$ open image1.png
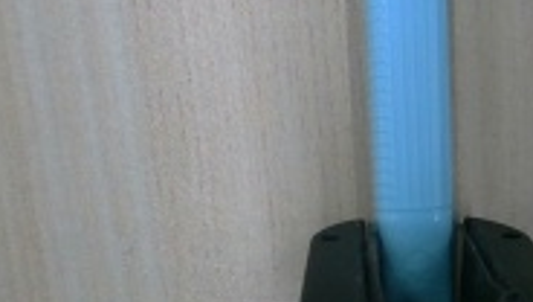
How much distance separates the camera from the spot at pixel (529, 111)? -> 10.1cm
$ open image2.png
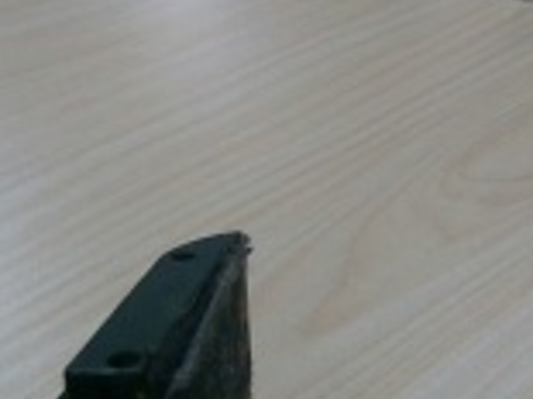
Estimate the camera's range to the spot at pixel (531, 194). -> 24.1cm
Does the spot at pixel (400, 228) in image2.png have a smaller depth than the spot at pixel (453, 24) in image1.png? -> nope
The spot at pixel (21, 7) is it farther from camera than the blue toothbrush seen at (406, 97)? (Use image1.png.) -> yep
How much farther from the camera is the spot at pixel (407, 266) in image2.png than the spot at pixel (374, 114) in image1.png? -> 12.9cm
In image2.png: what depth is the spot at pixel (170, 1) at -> 38.8cm
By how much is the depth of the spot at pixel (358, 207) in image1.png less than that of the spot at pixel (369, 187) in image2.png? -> 15.0cm
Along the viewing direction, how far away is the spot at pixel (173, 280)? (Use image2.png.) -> 8.8cm
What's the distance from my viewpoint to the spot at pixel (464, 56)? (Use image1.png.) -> 10.2cm
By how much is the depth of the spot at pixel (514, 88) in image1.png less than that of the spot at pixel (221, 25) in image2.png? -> 26.1cm
